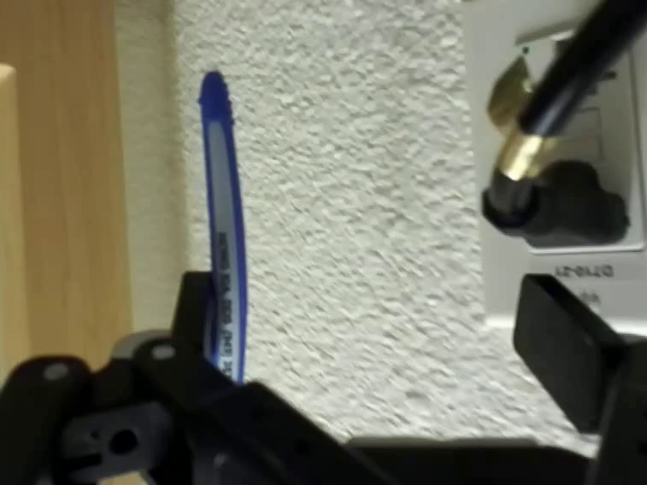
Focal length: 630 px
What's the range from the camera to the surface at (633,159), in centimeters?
That's 19 centimeters.
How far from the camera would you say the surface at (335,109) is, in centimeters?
Around 27 centimeters.
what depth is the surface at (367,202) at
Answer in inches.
Estimated at 10 inches.
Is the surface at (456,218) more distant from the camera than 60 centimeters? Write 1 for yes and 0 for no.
0
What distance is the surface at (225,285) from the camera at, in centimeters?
It's about 15 centimeters away.
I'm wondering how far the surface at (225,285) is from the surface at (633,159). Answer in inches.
The distance is about 5 inches.
